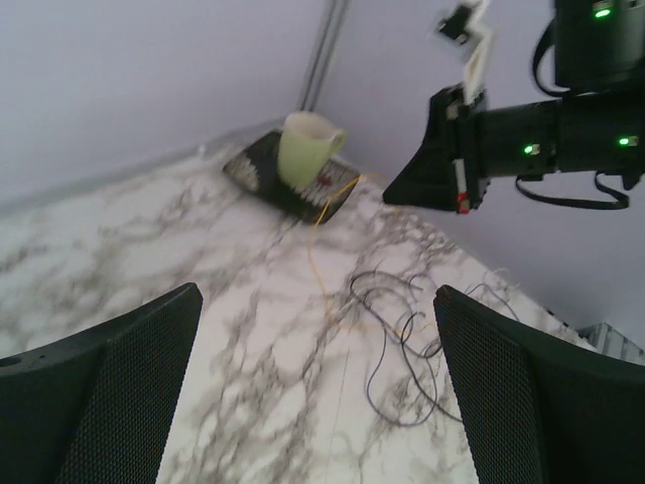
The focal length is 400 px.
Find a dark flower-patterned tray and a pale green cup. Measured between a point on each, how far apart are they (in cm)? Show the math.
Dark flower-patterned tray: at (252, 168), depth ≈ 67.7 cm
Pale green cup: at (309, 140), depth ≈ 60.2 cm
Difference across the image ≈ 10.5 cm
Depth difference = 67.7 - 60.2 = 7.5 cm
Distance = √(difference across the image² + depth difference²) = √(10.5² + 7.5²) = 12.9 cm
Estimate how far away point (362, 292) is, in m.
0.578
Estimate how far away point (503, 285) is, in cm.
68.6
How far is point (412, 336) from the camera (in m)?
0.551
